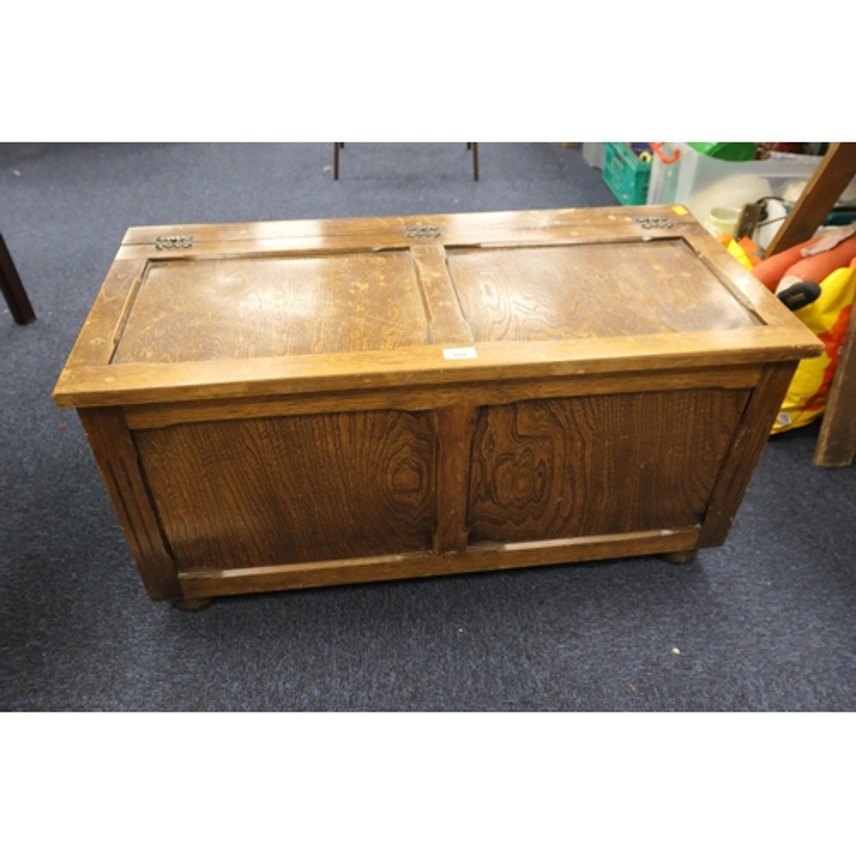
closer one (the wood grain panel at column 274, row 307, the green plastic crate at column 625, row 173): The wood grain panel
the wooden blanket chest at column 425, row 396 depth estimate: 1.24 m
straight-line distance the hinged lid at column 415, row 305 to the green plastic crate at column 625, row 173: 1.28 m
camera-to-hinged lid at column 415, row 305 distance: 1.33 m
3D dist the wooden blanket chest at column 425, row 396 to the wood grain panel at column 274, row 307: 0.24 m
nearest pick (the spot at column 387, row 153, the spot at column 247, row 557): The spot at column 247, row 557
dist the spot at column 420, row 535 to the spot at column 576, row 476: 0.23 m
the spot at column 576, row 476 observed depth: 1.35 m
